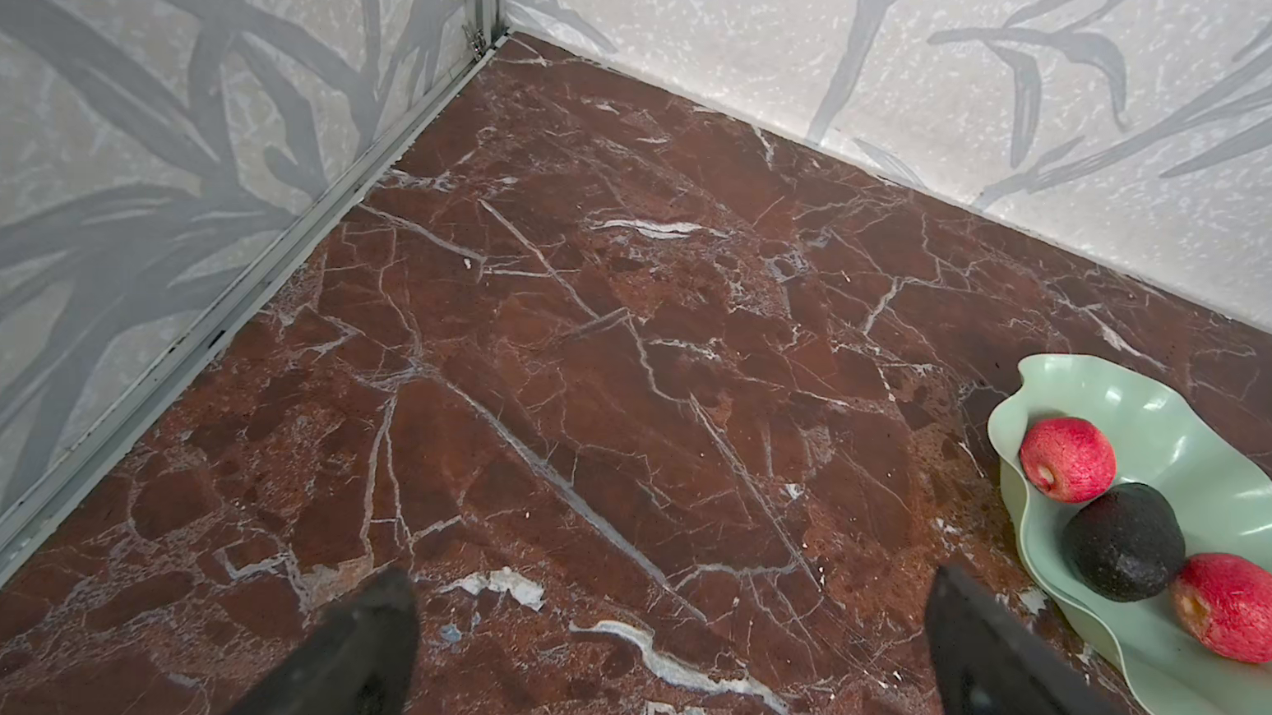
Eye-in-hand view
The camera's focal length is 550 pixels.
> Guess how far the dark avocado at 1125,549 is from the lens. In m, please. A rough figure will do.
Somewhere near 0.35 m.
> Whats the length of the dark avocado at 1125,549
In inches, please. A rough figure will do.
It comes to about 3 in.
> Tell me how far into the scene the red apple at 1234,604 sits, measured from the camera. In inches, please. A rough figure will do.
Looks like 13 in.
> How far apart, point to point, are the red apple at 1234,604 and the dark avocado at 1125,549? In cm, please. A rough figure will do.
Looks like 6 cm.
